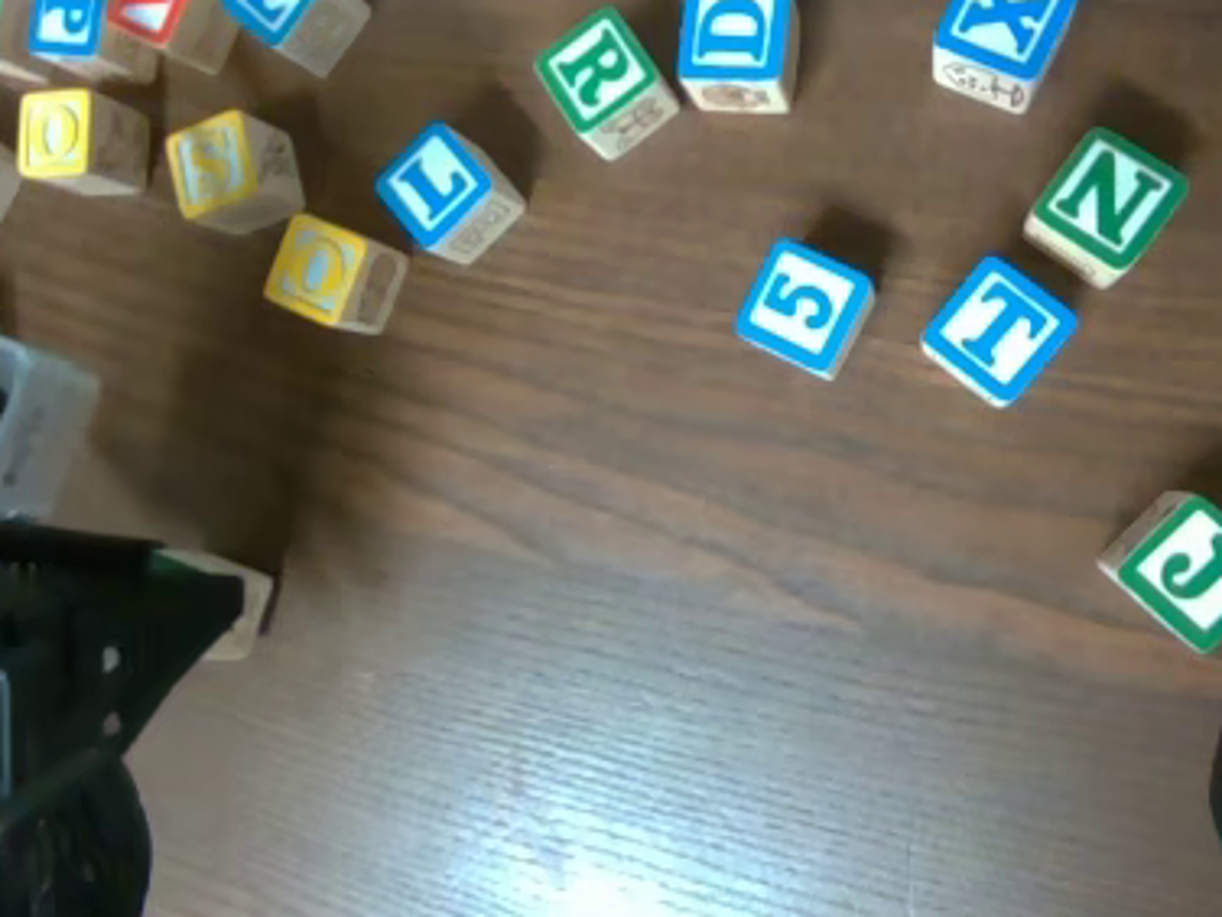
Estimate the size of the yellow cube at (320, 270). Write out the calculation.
Physical size ~ 3.9 cm
Endpoints: (277, 253), (391, 299)
Size in the image = sqrt((391 - 277)**2 + (299 - 253)**2) = 123 px
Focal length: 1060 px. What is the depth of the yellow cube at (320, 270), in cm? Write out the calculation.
Distance = focal length * physical size / size in the image = 1060 * 3.9 / 123 = 33.6 cm
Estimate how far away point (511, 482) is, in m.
0.35
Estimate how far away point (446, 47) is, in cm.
36.3
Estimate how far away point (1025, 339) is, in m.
0.28
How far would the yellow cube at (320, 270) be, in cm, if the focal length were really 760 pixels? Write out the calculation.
Distance = focal length * physical size / size in the image = 760 * 3.9 / 123 = 24.1 cm
